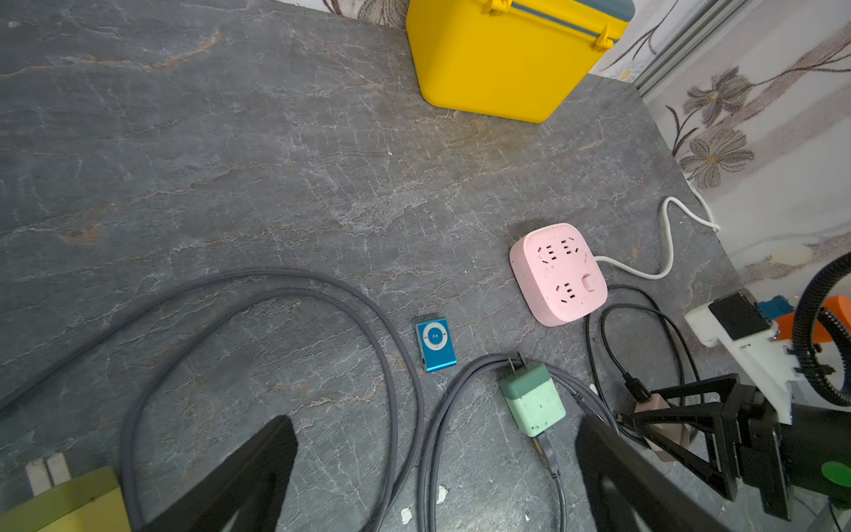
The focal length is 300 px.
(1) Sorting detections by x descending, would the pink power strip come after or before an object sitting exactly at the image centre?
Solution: before
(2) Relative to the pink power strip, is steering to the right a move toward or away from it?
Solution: toward
